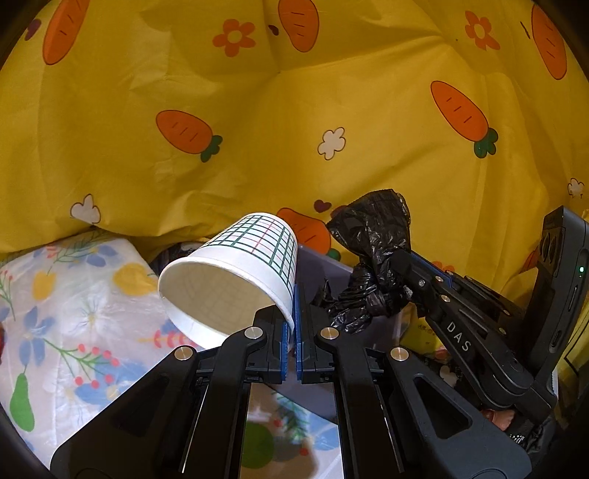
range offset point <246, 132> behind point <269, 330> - 0.39 metres
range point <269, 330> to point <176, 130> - 0.44 metres
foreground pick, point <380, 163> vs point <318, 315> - Point <318, 315>
